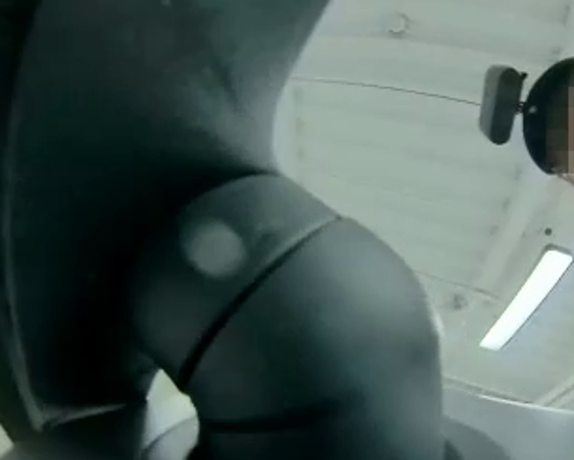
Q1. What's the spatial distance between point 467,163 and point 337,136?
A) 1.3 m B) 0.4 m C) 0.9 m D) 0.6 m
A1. C)

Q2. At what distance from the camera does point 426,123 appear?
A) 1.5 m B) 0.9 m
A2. A)

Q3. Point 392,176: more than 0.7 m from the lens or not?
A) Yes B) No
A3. A)

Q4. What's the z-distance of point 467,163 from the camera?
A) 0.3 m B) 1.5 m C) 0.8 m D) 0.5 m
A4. B)

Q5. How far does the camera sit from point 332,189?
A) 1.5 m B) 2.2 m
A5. B)

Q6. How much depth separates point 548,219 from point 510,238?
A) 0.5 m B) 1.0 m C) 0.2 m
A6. C)

